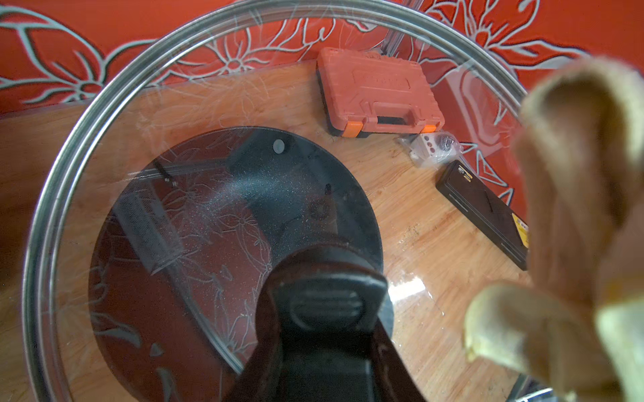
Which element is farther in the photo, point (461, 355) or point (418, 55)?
point (418, 55)

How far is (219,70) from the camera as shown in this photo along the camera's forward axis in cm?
45.2

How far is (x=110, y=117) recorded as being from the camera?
136 mm

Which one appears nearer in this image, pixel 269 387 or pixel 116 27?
pixel 269 387

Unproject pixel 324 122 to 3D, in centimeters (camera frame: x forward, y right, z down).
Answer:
(47.7, -0.2, -14.3)

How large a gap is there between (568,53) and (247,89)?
2.010ft

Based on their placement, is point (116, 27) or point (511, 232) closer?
point (116, 27)

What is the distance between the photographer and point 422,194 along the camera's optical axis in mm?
476

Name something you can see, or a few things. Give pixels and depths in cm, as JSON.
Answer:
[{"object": "orange case", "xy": [376, 94], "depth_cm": 46.9}]

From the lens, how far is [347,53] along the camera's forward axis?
0.498 metres

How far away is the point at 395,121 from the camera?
0.496 m

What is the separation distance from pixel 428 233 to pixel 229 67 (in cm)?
50.7

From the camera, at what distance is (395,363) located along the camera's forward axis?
0.232ft

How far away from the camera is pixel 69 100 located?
35.6 cm

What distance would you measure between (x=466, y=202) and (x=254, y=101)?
0.478m

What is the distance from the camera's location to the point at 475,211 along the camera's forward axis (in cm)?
47.2

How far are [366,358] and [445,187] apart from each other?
47.4 centimetres

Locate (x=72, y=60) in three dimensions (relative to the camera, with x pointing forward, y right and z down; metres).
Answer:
(0.319, -0.361, -0.179)
